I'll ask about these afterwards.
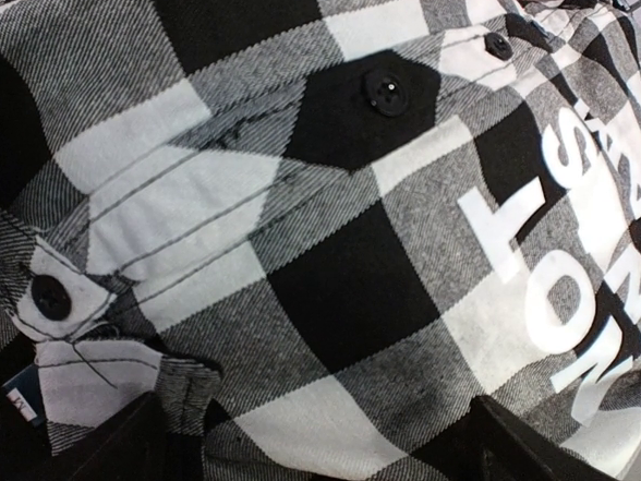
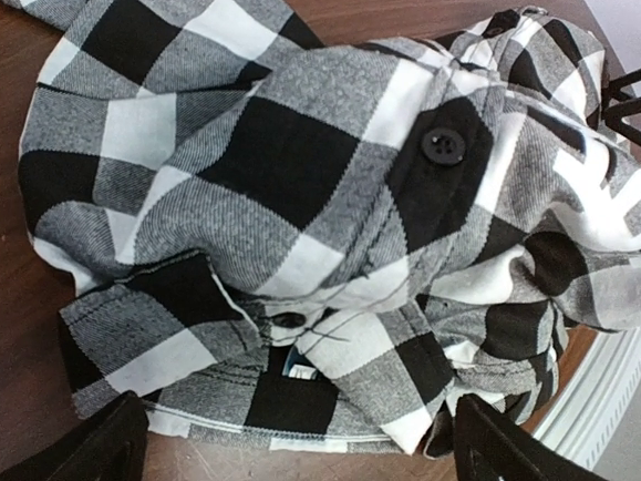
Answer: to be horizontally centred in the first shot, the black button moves right.
